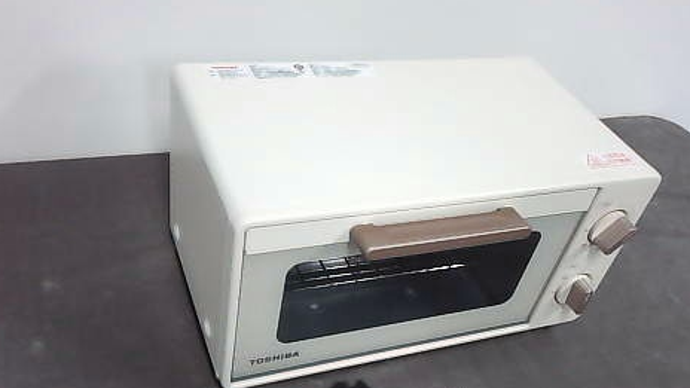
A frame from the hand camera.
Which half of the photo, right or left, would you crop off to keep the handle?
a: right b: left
b

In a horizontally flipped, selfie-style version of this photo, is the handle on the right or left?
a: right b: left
b

